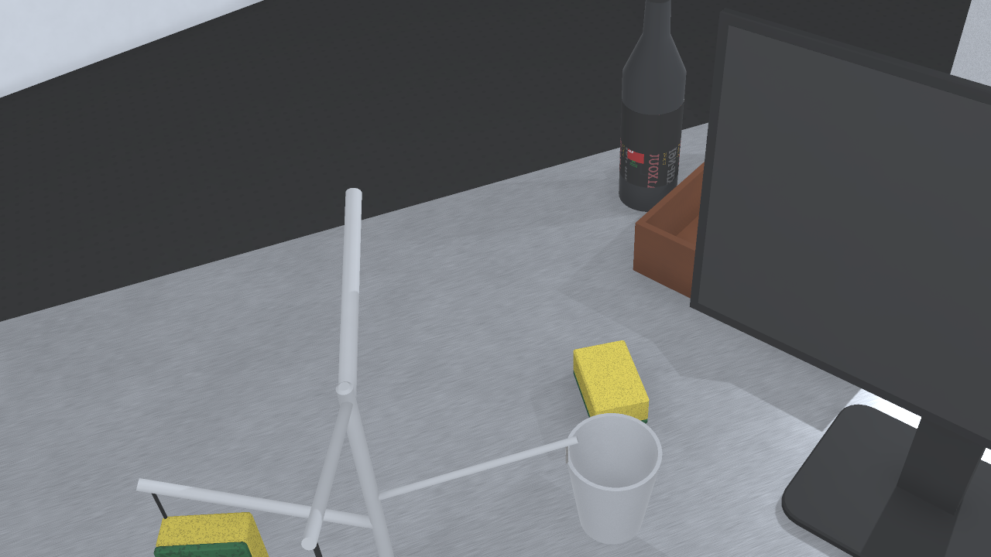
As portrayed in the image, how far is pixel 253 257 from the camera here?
1.270m

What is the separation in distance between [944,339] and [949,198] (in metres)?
0.135

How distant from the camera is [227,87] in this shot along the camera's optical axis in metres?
3.119

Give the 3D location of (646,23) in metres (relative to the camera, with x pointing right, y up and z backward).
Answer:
(0.173, 0.293, -1.139)

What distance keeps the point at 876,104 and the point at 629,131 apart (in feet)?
1.682

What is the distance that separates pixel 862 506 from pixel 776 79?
0.428 meters

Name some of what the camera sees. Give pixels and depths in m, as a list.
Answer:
- cup (613, 464): 0.790 m

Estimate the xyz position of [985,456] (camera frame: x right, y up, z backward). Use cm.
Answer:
(48.6, -17.7, -98.1)

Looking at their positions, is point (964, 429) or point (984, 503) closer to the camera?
point (964, 429)

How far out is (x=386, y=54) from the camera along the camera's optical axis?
3206mm

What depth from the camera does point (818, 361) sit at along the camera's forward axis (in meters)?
0.910

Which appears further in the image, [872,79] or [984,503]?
[984,503]

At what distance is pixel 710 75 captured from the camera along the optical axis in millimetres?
2998

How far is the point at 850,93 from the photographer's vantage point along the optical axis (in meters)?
0.731

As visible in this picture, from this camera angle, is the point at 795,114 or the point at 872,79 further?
the point at 795,114

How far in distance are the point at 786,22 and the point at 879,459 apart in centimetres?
251.0

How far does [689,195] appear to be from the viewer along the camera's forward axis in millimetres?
1225

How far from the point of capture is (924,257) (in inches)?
30.32
